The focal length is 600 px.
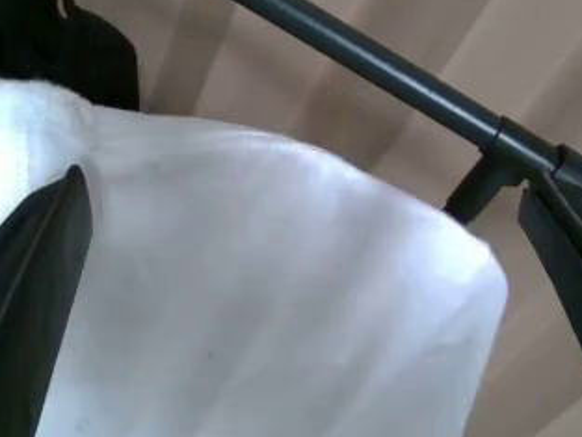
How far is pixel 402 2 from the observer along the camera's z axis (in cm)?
52.9

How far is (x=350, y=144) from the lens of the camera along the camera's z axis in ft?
2.088

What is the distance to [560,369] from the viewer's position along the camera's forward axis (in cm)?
72.5

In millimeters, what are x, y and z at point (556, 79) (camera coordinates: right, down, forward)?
(233, -123, 533)

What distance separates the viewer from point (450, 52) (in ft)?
1.772

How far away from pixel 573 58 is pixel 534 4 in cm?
5.9

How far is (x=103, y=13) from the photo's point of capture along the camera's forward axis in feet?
2.005

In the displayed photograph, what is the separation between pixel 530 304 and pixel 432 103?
34.7 centimetres

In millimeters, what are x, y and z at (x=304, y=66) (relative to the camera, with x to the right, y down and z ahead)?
(12, -154, 605)

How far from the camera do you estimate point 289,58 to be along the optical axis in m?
0.604

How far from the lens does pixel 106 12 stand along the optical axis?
24.04 inches

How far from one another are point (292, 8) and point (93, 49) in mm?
227

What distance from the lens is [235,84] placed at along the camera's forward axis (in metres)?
0.631

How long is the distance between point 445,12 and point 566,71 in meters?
0.117

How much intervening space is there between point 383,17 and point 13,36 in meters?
0.328

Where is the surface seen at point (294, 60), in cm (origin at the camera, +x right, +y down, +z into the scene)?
(0.2, -15.9, 60.4)

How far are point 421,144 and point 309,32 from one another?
0.223 meters

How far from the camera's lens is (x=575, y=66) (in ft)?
1.719
